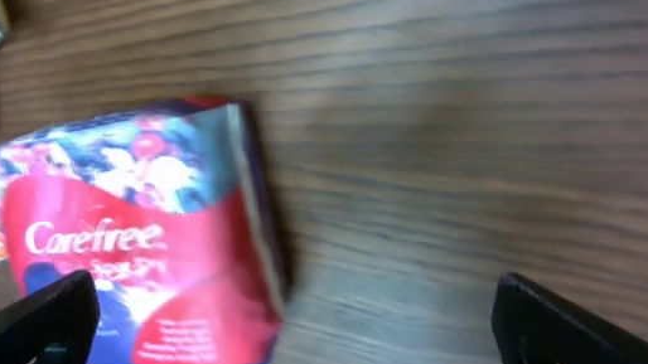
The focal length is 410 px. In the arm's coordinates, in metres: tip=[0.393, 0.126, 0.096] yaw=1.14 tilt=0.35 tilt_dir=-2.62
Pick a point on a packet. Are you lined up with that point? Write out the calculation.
Packet: pixel (126, 189)
Spot straight below the gripper: (357, 171)
Error right in the image ≈ -0.085 m
Error up in the image ≈ 0.001 m
Image right, in the arm's axes = (cos(yaw), sin(yaw)) = (cos(1.14), sin(1.14)) = (0.418, 0.909)
Image up, in the arm's axes = (-sin(yaw), cos(yaw)) = (-0.909, 0.418)
Move = error right · image right + error up · image up = -0.085 · (0.418, 0.909) + 0.001 · (-0.909, 0.418) = (-0.036, -0.077) m
Target = tip + move = (0.393, 0.126) + (-0.036, -0.077) = (0.357, 0.049) m
Distance to move = √((-0.036)² + (-0.077)²) = 0.085 m
Lined up (within 0.02 m)? 0.085 ≥ 0.02, so no
